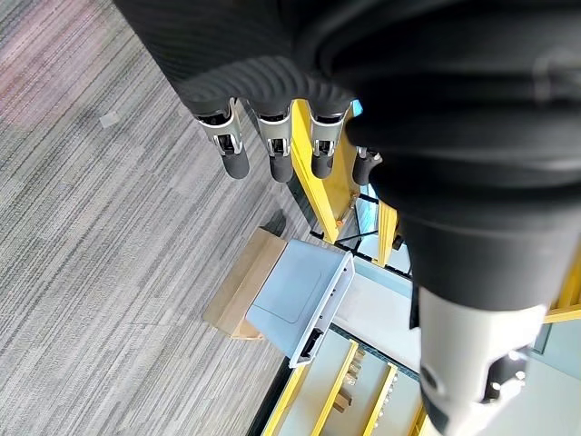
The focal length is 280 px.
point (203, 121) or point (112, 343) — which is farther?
point (112, 343)

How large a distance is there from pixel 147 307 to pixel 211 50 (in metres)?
0.96

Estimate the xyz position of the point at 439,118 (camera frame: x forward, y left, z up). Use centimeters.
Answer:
(4.9, -2.4, 2.0)

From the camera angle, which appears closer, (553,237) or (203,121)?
(553,237)

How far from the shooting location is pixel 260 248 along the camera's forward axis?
1.19m

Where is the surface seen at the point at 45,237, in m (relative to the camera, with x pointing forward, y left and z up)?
(0.598, 0.528, -0.007)

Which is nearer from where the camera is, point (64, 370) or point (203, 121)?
point (203, 121)

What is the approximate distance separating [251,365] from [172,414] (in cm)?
56.7

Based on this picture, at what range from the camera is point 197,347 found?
1.17m

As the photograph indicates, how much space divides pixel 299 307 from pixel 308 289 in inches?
2.96

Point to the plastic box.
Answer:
(296, 294)

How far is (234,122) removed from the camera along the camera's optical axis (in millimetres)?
131

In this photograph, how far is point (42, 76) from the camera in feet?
1.62

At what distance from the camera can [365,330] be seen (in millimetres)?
2326

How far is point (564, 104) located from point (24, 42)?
70.3cm

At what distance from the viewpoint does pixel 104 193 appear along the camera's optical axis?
0.66m

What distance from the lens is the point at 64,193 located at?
23.40 inches

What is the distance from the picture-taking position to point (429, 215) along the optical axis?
0.06 metres
